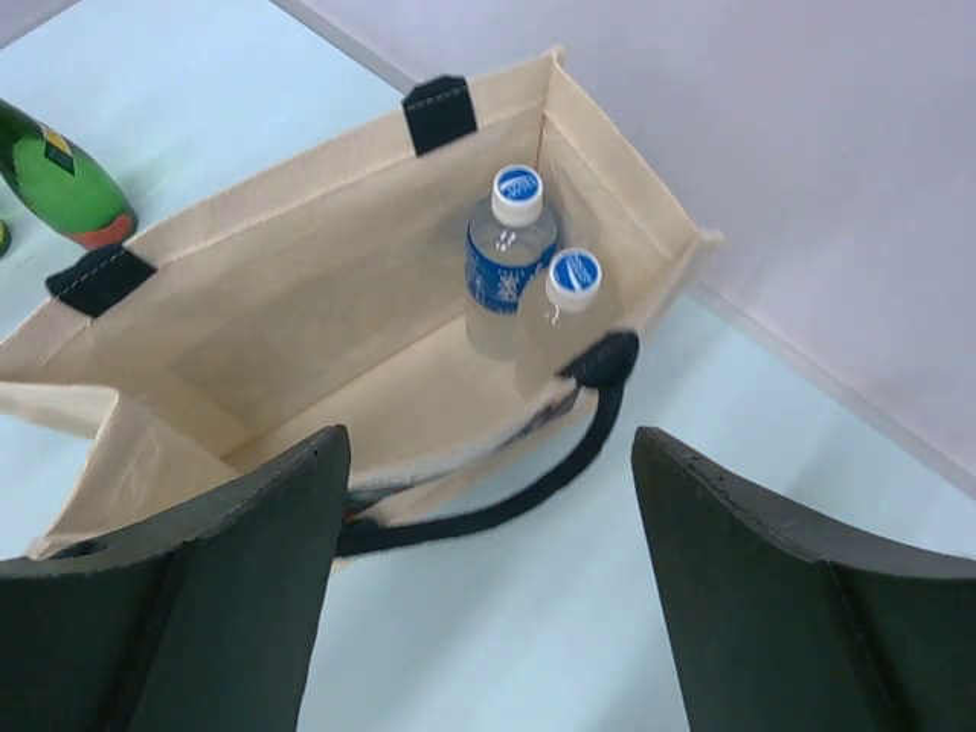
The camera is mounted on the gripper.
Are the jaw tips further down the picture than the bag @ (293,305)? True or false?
True.

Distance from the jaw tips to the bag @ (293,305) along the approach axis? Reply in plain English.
It's 203 mm.

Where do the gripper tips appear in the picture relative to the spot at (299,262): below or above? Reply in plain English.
In the picture, the gripper tips are below the spot at (299,262).

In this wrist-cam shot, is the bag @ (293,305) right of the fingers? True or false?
False.

